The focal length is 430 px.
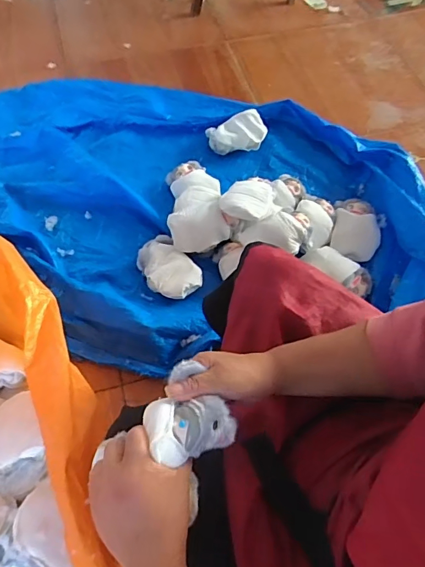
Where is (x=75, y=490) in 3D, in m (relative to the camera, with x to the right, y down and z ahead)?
(-0.180, 0.273, 0.571)

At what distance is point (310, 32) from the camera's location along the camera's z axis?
1645 millimetres

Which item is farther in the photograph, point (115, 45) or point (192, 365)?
point (115, 45)

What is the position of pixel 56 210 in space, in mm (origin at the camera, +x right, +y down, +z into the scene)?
(-431, -203, 1196)

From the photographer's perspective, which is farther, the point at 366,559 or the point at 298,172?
the point at 298,172

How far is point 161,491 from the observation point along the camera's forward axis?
395 mm

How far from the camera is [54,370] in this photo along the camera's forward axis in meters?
0.707

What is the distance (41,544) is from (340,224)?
37.54 inches

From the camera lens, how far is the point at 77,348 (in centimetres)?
102.1

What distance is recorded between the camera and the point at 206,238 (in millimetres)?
1083

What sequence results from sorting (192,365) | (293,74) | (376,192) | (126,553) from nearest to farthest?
(126,553)
(192,365)
(376,192)
(293,74)

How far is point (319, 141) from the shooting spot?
1.322 m

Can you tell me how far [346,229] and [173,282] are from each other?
47.9 centimetres

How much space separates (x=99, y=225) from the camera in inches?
46.71

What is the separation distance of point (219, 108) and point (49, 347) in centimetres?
97.9

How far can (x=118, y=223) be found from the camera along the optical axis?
1.182 meters

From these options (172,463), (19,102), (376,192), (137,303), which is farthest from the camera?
(19,102)

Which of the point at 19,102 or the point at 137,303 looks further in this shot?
the point at 19,102

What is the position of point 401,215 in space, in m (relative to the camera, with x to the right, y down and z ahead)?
(0.467, -0.168, 1.070)

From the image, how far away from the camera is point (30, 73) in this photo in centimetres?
149.1

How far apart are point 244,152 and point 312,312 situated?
0.877 metres

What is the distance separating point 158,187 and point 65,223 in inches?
10.86

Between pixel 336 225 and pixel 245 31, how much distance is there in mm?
973
